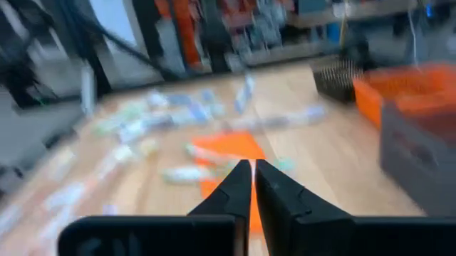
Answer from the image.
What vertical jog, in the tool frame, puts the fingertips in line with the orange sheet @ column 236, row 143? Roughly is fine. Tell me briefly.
Go 10 cm down.
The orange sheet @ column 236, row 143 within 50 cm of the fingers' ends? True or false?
True.
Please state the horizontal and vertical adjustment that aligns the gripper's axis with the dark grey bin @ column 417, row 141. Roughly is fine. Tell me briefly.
You'd move 16 cm to the right and 3 cm down.
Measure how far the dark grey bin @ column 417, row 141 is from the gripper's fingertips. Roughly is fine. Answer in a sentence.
From the end effector fingertips to the dark grey bin it is 19 cm.
